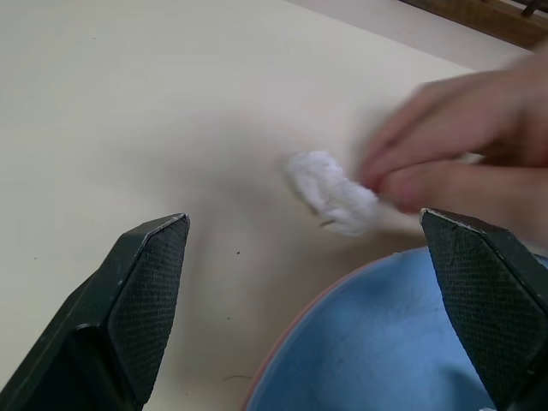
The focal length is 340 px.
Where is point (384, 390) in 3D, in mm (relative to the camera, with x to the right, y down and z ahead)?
(39, 62, 112)

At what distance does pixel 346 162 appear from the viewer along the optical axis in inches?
6.88

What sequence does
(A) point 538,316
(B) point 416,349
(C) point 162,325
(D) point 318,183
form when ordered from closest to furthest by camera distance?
(A) point 538,316 < (C) point 162,325 < (B) point 416,349 < (D) point 318,183

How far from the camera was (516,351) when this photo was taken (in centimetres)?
6.2

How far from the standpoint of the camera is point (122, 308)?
6.1 centimetres

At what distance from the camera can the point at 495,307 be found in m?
0.067

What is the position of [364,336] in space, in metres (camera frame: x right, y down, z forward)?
(0.033, 0.046, 0.117)

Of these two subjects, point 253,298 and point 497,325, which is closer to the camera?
point 497,325

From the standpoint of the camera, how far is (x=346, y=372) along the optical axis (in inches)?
4.36

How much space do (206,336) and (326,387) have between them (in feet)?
0.140

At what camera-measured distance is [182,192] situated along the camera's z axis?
149 millimetres

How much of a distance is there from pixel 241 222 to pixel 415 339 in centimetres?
8.1

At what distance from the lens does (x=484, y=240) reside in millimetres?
72

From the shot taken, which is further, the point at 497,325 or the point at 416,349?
the point at 416,349

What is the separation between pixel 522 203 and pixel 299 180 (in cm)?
8.9

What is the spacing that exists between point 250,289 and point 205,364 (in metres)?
0.032

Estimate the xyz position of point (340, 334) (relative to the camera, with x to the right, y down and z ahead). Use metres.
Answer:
(0.024, 0.044, 0.114)

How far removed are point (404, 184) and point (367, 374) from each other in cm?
7.1

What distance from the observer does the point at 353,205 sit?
0.160 meters

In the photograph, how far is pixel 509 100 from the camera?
0.114 metres

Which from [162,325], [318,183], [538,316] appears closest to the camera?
[538,316]

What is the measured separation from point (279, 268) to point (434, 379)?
0.222 ft

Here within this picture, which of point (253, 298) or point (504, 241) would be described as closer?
point (504, 241)
